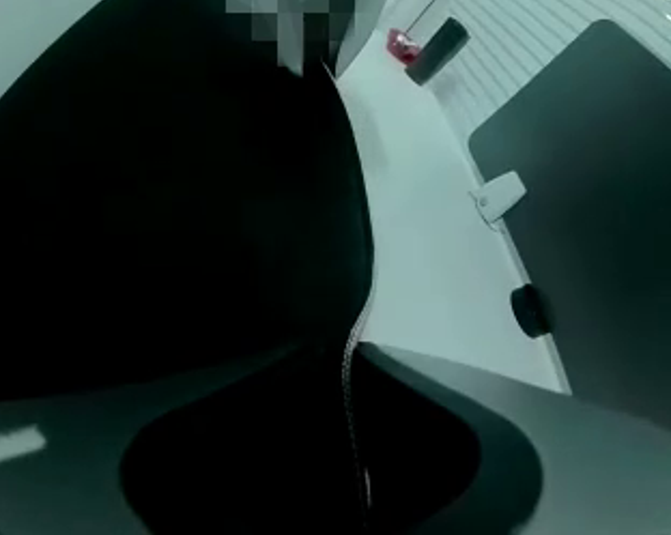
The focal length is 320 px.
> Estimate the distance from the camera to point 463,181.
Options: 0.606 m | 0.370 m
0.370 m
> Along the viewing direction, how far away is point 413,121?
Options: 0.597 m | 0.378 m
0.378 m
> depth of point 510,336
Options: 0.279 m | 0.092 m | 0.053 m | 0.160 m
0.279 m
> i need the depth for point 377,295
Options: 0.143 m | 0.321 m | 0.095 m | 0.214 m
0.214 m
> depth of point 448,319
Options: 0.702 m | 0.243 m | 0.493 m | 0.346 m
0.243 m
> What's the depth of point 478,235 in this frame?
Options: 0.328 m | 0.157 m | 0.075 m
0.328 m
> Report the depth value at point 364,87.
Options: 0.345 m | 0.568 m
0.345 m
